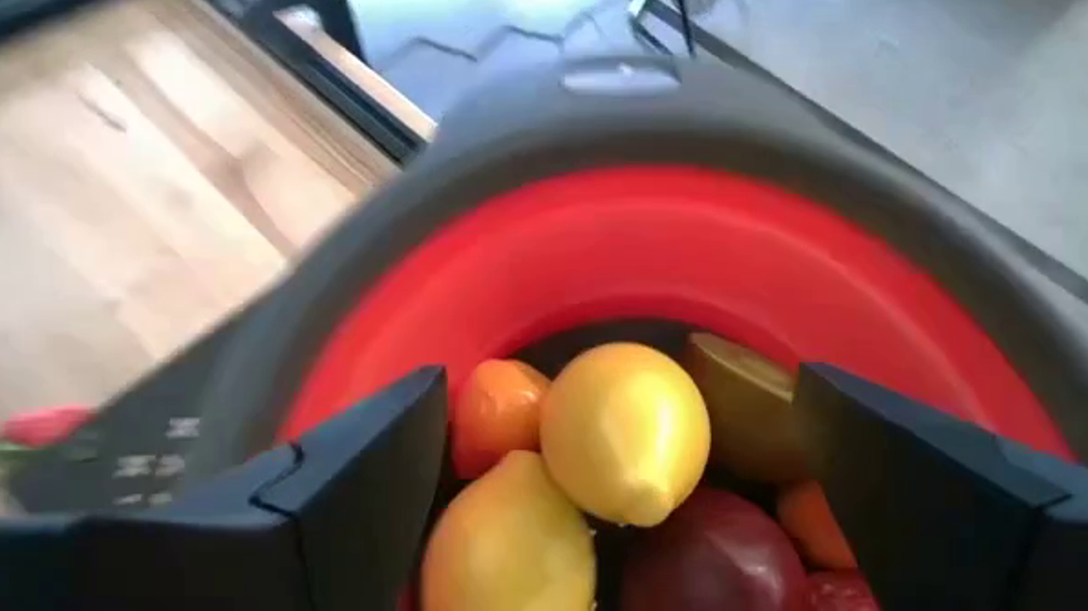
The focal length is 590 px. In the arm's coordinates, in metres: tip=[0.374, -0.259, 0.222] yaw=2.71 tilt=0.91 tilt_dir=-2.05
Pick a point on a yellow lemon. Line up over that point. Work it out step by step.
Yellow lemon: at (624, 432)
Where the gripper would land: (618, 427)
Offset right in the picture ≈ 0.001 m
Offset up in the picture ≈ -0.002 m
Picture right, in the arm's axes = (cos(yaw), sin(yaw)) = (cos(2.71), sin(2.71)) = (-0.908, 0.418)
Picture up, in the arm's axes = (-sin(yaw), cos(yaw)) = (-0.418, -0.908)
Move = offset right × picture right + offset up × picture up = 0.001 × (-0.908, 0.418) + (-0.002) × (-0.418, -0.908) = (0.000, 0.002) m
Target = tip + move = (0.374, -0.259) + (0.000, 0.002) = (0.374, -0.257) m
Distance to move = √(0.000² + 0.002²) = 0.002 m
Lined up to begin with (within 0.02 m)? 0.002 < 0.02, so yes
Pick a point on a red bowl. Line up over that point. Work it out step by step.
Red bowl: at (527, 273)
Where the gripper would land: (618, 427)
Offset right in the picture ≈ -0.023 m
Offset up in the picture ≈ 0.049 m
Picture right, in the arm's axes = (cos(yaw), sin(yaw)) = (cos(2.71), sin(2.71)) = (-0.908, 0.418)
Picture up, in the arm's axes = (-sin(yaw), cos(yaw)) = (-0.418, -0.908)
Move = offset right × picture right + offset up × picture up = -0.023 × (-0.908, 0.418) + 0.049 × (-0.418, -0.908) = (0.000, -0.054) m
Target = tip + move = (0.374, -0.259) + (0.000, -0.054) = (0.374, -0.313) m
Distance to move = √(0.000² + (-0.054)²) = 0.054 m
Lined up to begin with (within 0.02 m)? 0.054 ≥ 0.02, so no
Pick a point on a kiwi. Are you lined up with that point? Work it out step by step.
Kiwi: at (748, 401)
Where the gripper would land: (618, 427)
Offset right in the picture ≈ 0.038 m
Offset up in the picture ≈ 0.014 m
Picture right, in the arm's axes = (cos(yaw), sin(yaw)) = (cos(2.71), sin(2.71)) = (-0.908, 0.418)
Picture up, in the arm's axes = (-sin(yaw), cos(yaw)) = (-0.418, -0.908)
Move = offset right × picture right + offset up × picture up = 0.038 × (-0.908, 0.418) + 0.014 × (-0.418, -0.908) = (-0.040, 0.003) m
Target = tip + move = (0.374, -0.259) + (-0.040, 0.003) = (0.334, -0.256) m
Distance to move = √((-0.040)² + 0.003²) = 0.040 m
Lined up (within 0.02 m)? 0.040 ≥ 0.02, so no
